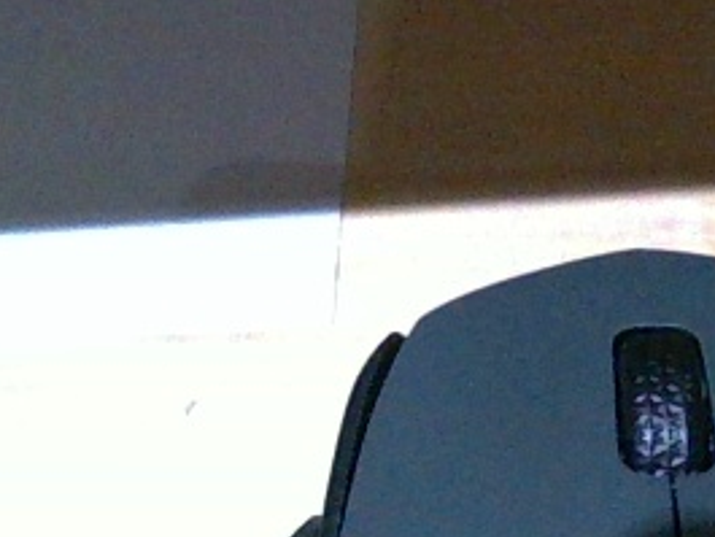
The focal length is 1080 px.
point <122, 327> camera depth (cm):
14.0
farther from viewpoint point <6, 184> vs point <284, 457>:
point <6, 184>
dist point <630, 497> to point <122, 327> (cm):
7.8
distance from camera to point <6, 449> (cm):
13.6
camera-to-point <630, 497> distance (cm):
8.1
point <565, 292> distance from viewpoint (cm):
9.9
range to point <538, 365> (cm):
9.2
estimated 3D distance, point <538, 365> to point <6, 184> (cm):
9.1
